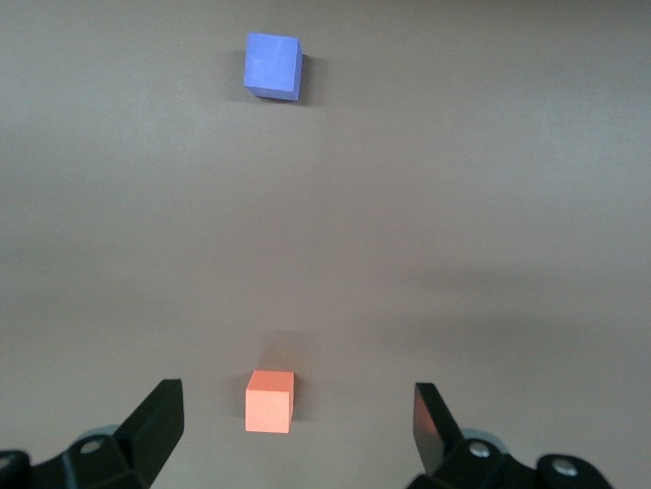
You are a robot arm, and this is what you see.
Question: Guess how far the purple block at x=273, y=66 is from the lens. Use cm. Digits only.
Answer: 45.2

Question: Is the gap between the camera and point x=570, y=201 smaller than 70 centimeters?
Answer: Yes

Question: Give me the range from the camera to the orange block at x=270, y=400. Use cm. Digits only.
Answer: 53.0

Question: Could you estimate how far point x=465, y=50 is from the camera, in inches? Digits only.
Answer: 19.9

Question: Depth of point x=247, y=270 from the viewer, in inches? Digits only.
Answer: 21.9

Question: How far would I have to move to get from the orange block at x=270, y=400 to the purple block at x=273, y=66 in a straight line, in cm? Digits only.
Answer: 42.3

